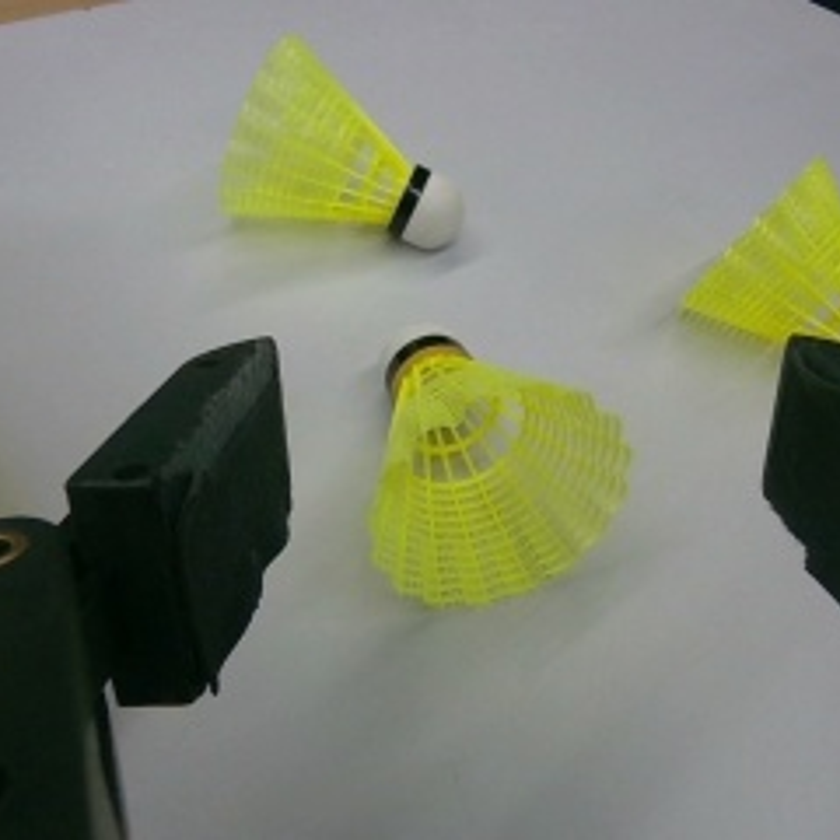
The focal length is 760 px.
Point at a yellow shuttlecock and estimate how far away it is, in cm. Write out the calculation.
Location: (498, 498)
Opposite edges: (384, 464), (624, 488)
Apparent size = √((624 − 384)² + (488 − 464)²) = 241 px
True size ≈ 6.0 cm
Depth = focal length × true size / apparent size = 760 × 6.0 / 241 = 18.9 cm
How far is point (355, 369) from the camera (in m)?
0.24
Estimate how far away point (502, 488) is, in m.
0.21
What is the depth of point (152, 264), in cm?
26.1
